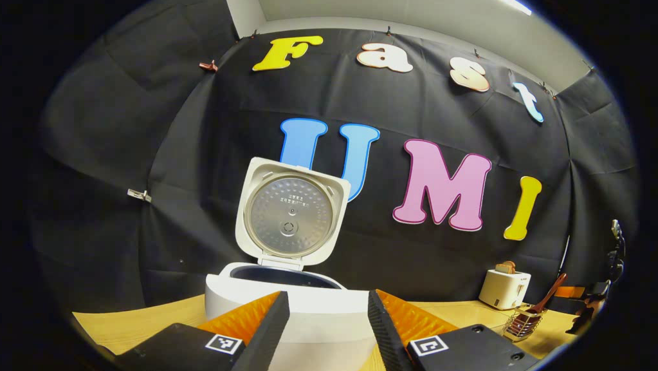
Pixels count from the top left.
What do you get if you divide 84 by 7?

Dividing 84 by 7 gives 12.

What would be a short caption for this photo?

Gripper facing an open rice cooker

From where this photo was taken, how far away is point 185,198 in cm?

about 63.7 cm

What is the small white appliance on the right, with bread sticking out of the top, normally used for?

It is used for browning slices of bread.

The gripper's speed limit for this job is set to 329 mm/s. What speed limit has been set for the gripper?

329 mm/s

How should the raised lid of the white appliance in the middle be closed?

Push it down gently until it latches

